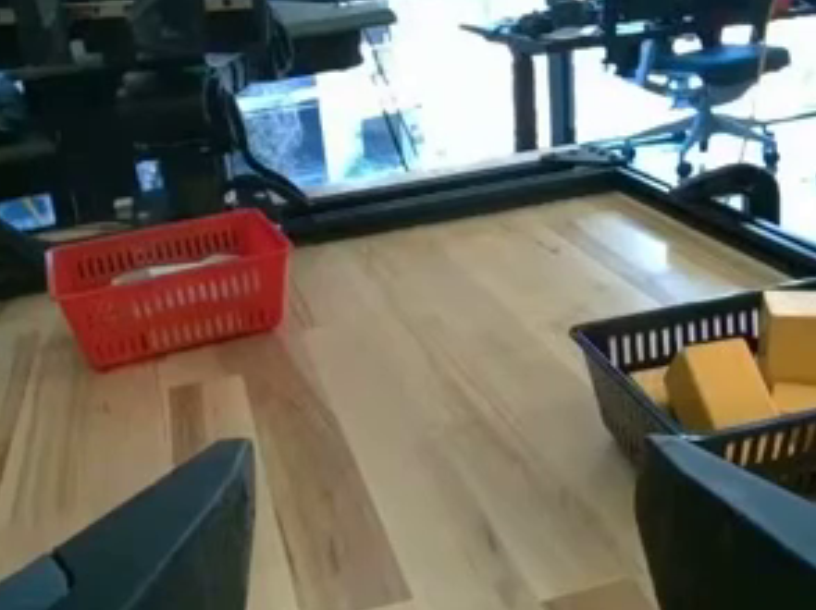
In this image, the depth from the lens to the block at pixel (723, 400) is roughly 38 cm.
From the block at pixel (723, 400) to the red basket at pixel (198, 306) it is 33 cm.
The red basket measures 14 cm across.
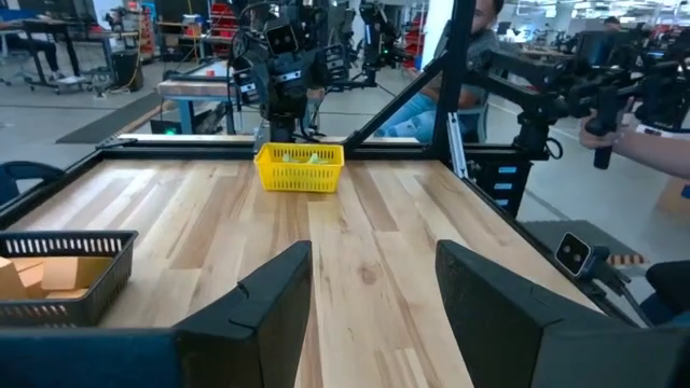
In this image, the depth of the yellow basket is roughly 61 cm.
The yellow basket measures 14 cm across.
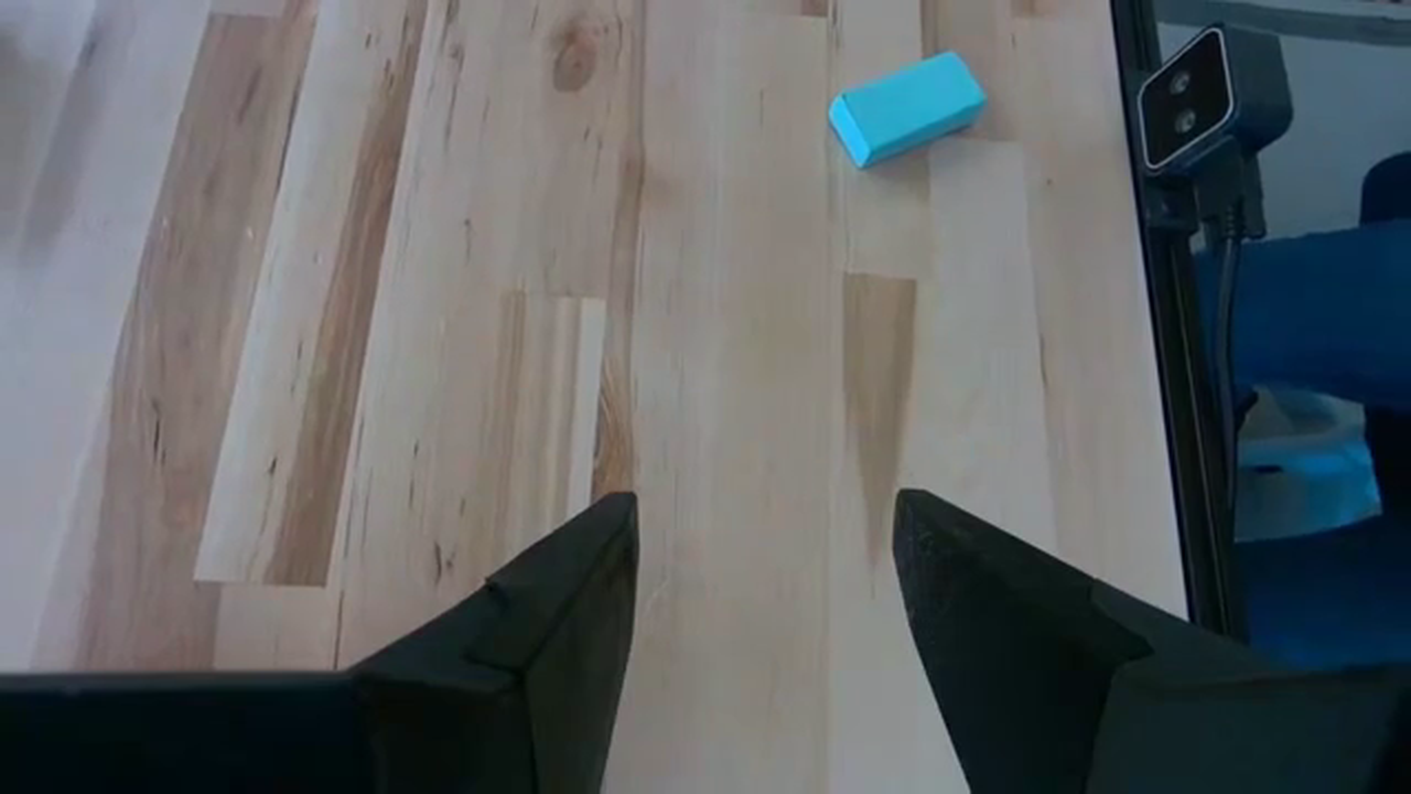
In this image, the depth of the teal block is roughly 30 cm.
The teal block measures 3 cm across.
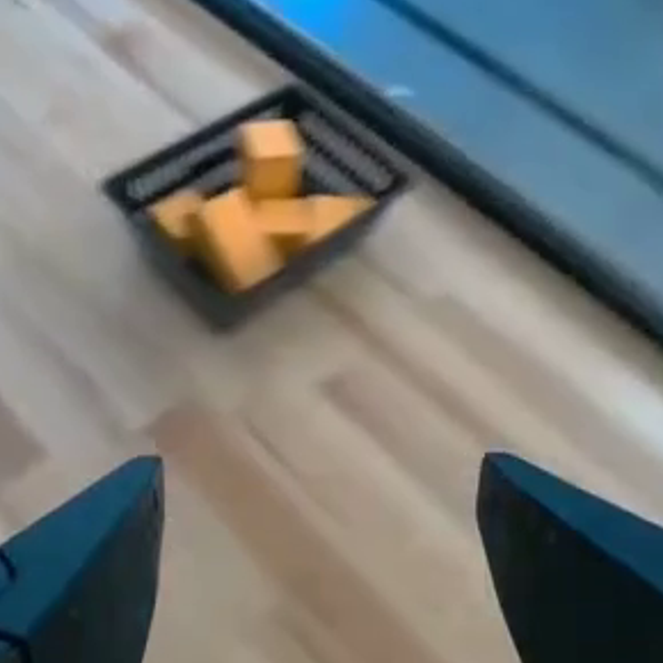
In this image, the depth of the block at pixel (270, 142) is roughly 44 cm.
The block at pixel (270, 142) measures 4 cm across.
